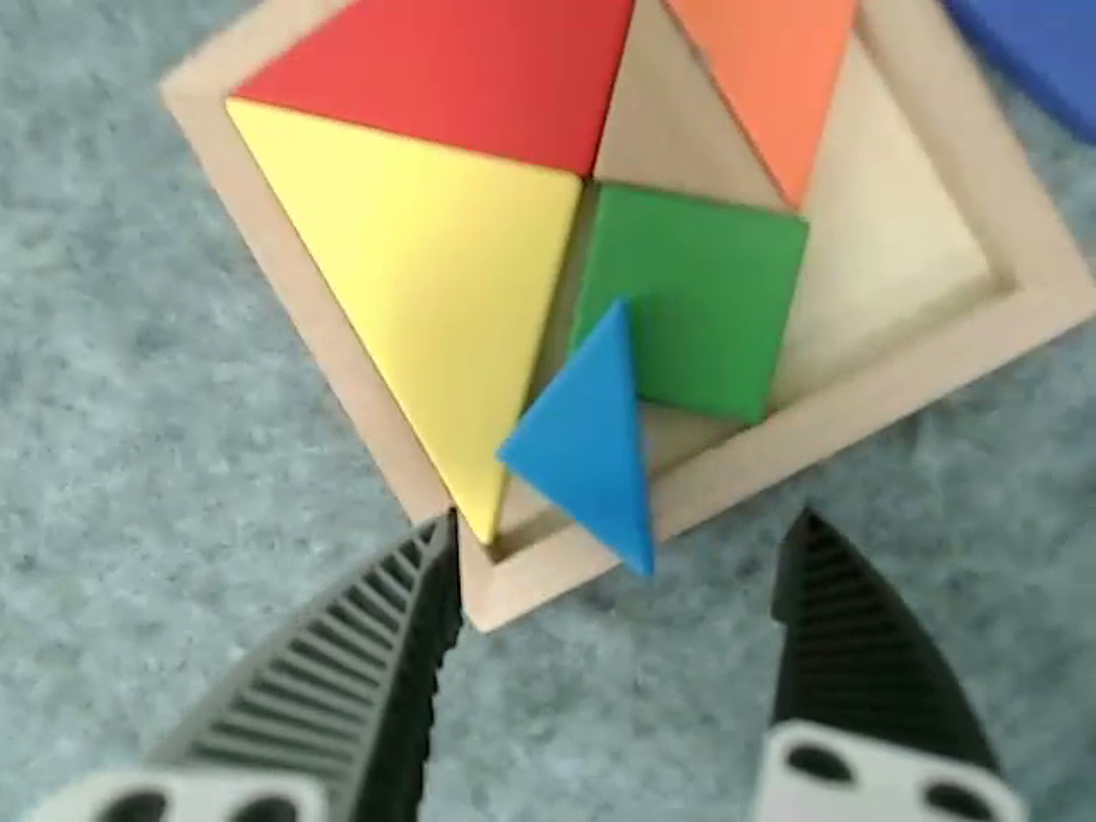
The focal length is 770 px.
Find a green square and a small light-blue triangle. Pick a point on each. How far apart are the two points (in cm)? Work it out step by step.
Green square: at (711, 300), depth ~ 12.8 cm
Small light-blue triangle: at (591, 446), depth ~ 12.8 cm
Offset in the image plane ~ 3.1 cm
Depth offset = 12.8 - 12.8 = 0.0 cm
Straight-line distance = sqrt(offset in the image plane**2 + depth offset**2) = sqrt(3.1**2 + 0.0**2) = 3.1 cm
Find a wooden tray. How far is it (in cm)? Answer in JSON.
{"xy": [857, 384], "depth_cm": 13.0}
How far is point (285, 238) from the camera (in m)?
0.139
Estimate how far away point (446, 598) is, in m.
0.114
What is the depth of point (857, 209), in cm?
12.5
